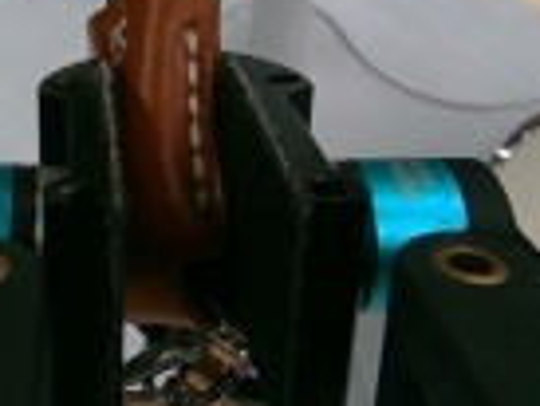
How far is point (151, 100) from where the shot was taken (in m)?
0.10

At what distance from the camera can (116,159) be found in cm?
8.5

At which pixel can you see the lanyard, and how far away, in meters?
[163,116], 0.095 meters

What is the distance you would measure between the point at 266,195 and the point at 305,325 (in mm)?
13

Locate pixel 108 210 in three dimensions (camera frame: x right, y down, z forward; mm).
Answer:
(-15, 1, 79)

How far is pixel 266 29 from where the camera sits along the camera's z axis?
0.953 feet

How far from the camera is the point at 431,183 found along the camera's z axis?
88mm

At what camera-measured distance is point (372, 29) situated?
1.137 feet

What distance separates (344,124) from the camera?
1.042ft

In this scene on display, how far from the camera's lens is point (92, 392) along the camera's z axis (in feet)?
0.27

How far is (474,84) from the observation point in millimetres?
340

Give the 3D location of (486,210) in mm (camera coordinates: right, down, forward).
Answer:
(19, 0, 87)
